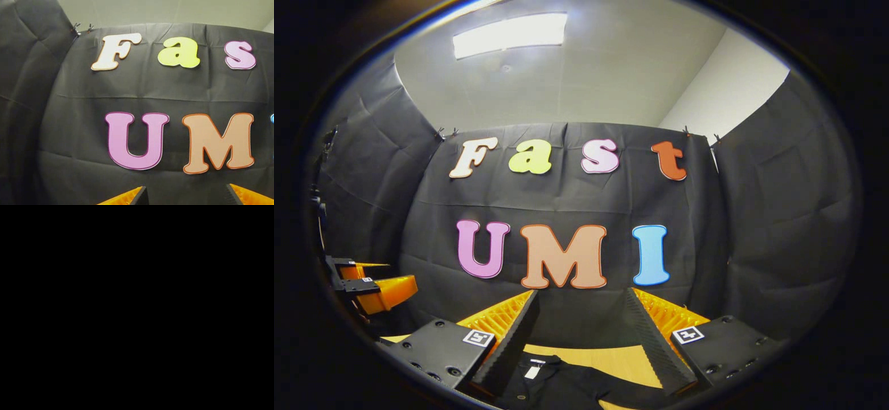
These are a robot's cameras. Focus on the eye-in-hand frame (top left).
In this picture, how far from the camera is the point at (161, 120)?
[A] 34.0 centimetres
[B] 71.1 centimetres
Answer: [B] 71.1 centimetres
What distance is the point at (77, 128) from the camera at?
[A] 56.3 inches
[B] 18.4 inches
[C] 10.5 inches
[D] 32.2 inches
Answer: [D] 32.2 inches
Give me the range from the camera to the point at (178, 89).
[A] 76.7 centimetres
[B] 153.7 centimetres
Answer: [A] 76.7 centimetres
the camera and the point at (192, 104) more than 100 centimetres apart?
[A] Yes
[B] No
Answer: [B] No
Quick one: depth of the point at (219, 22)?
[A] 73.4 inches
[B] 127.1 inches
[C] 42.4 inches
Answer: [A] 73.4 inches
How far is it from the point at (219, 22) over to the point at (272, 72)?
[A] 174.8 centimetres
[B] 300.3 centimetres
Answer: [A] 174.8 centimetres
